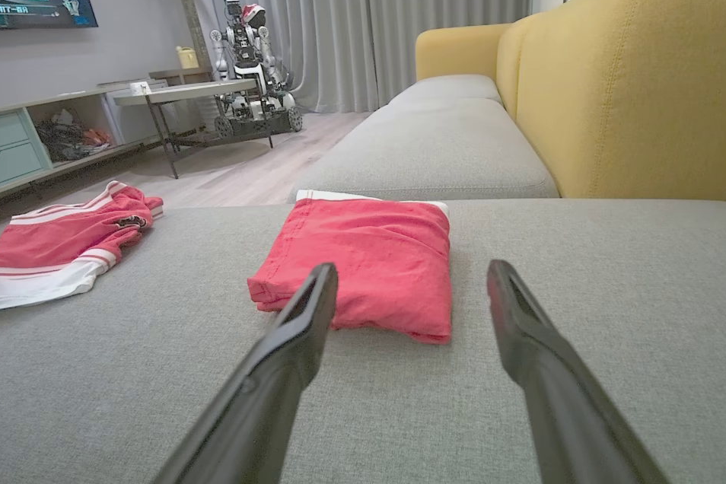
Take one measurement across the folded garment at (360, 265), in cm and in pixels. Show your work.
Actual size: about 15.5 cm
Edge pixels: (267, 257), (449, 274)
Apparent size = sqrt((449 - 267)^2 + (274 - 257)^2) = 183 px
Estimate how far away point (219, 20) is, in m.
3.47
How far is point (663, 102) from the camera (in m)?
0.54
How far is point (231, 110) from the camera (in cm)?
295.5
